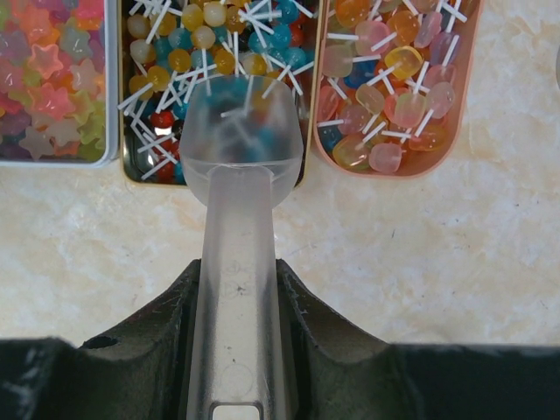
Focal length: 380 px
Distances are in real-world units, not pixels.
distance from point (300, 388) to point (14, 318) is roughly 30.0 cm
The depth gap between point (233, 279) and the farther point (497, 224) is 22.3 cm.
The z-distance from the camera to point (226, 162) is 14.9 cm.
